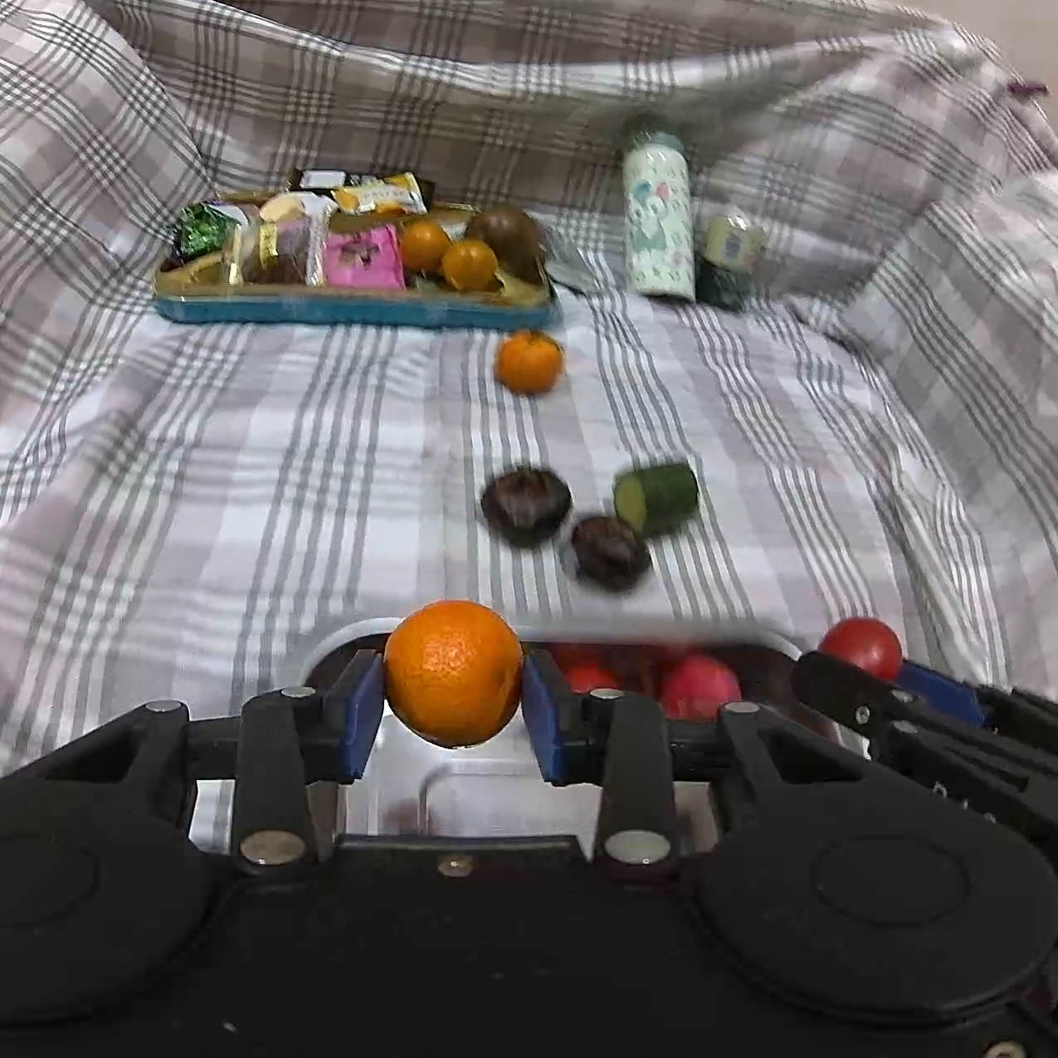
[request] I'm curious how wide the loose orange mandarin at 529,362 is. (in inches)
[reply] about 1.8 in
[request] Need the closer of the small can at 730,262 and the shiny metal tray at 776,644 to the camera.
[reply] the shiny metal tray
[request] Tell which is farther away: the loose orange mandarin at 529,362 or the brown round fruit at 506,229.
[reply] the brown round fruit
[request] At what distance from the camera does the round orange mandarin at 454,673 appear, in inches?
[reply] about 5.6 in
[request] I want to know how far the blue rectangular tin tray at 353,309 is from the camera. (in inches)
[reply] about 16.5 in
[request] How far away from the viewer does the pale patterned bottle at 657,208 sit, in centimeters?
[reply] about 50.0 cm
